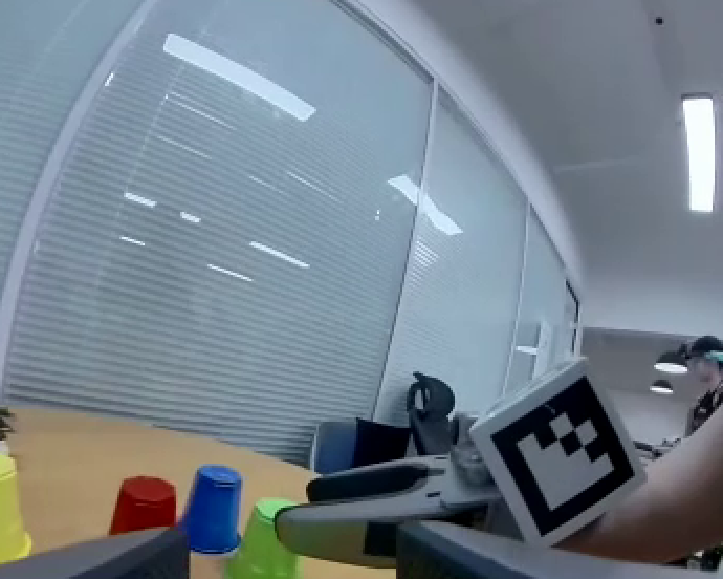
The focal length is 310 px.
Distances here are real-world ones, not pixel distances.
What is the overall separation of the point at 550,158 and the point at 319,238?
277.2cm

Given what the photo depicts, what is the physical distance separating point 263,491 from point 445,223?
1.304m

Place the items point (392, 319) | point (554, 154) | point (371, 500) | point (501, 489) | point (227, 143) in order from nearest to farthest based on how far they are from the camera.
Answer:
point (501, 489) < point (371, 500) < point (227, 143) < point (392, 319) < point (554, 154)

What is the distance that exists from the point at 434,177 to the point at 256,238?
0.899 m

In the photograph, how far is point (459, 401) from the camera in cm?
145.9

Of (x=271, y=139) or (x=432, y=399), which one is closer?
(x=271, y=139)

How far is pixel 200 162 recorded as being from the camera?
74.5cm

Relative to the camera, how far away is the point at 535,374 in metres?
2.229

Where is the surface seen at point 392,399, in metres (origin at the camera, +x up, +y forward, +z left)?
(-0.400, 1.125, -0.124)

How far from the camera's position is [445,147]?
150.9 cm

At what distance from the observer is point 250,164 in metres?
0.837

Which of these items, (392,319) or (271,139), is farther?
(392,319)

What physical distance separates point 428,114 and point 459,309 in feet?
2.932

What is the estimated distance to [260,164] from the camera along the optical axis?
85.9cm

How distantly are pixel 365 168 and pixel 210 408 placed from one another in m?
0.921

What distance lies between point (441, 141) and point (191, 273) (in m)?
1.275

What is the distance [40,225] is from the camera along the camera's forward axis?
0.477m

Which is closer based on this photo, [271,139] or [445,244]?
[271,139]

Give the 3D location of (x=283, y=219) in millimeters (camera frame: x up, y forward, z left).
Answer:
(203, 891, 212)

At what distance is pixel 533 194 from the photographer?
2335 millimetres

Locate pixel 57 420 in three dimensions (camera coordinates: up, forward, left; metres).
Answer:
(-0.210, 0.388, 0.561)

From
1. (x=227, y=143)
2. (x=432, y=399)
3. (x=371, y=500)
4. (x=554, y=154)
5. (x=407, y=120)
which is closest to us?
(x=371, y=500)

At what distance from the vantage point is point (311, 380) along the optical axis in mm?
901
